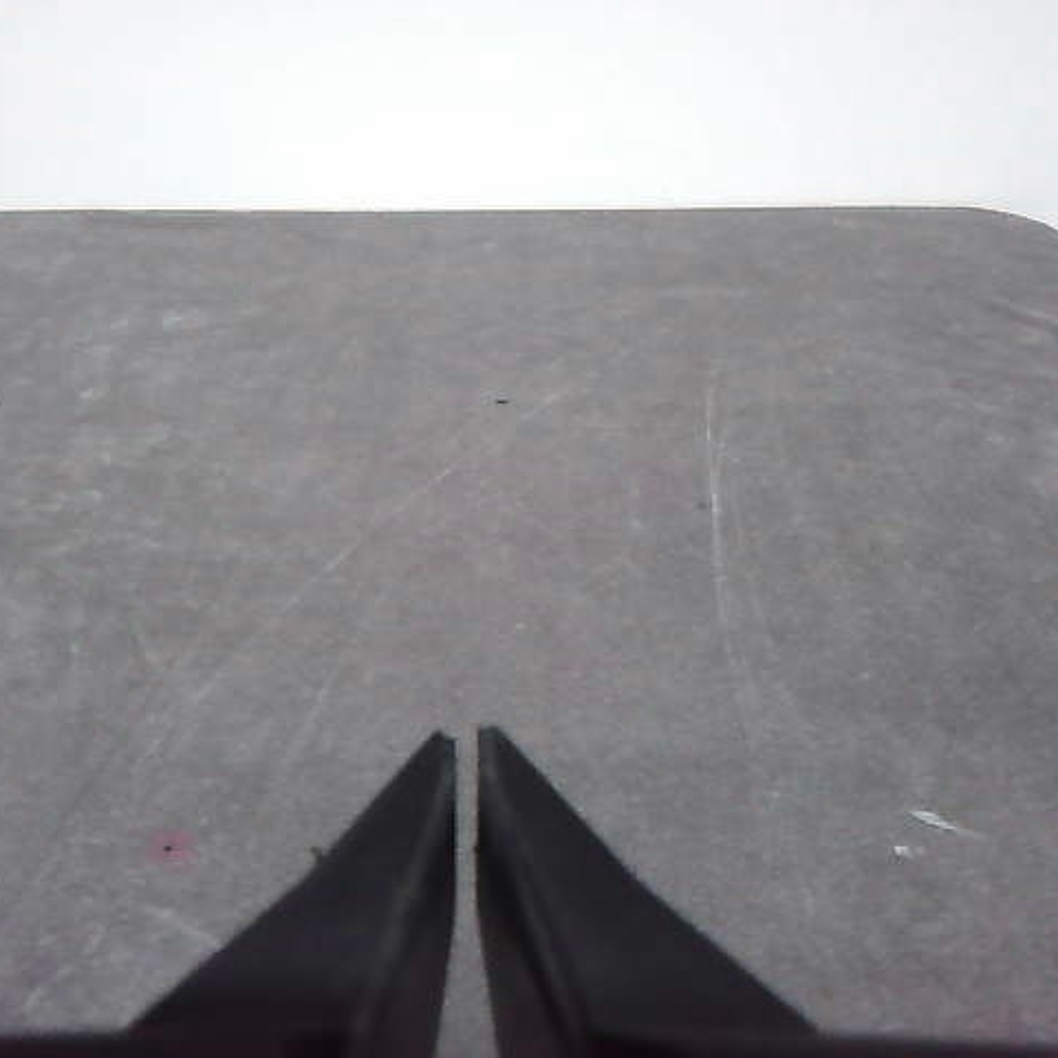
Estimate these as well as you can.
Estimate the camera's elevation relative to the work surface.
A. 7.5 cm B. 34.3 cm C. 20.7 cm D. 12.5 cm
C

